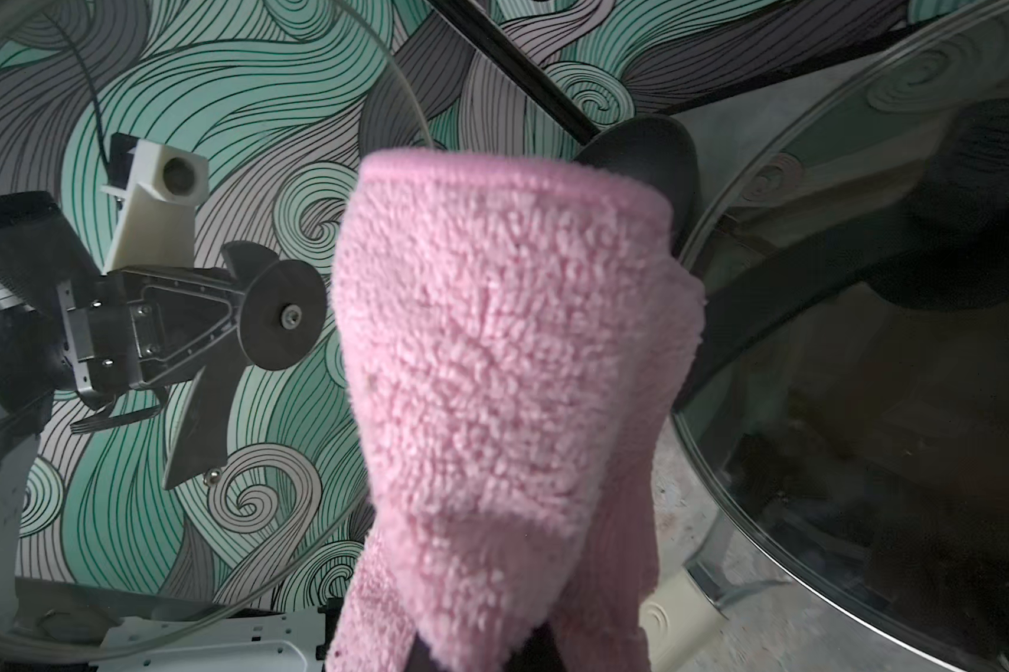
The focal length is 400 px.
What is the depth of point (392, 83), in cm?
63.0
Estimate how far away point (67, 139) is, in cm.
50.9
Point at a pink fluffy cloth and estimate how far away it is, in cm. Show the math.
Location: (520, 305)
Edge pixels: (510, 654), (519, 158)
Size in pixels = sqrt((519 - 510)^2 + (654 - 158)^2) = 496 px
Real size: about 7.1 cm
Depth = focal length * real size / size in pixels = 400 * 7.1 / 496 = 5.7 cm
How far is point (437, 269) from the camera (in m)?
0.060
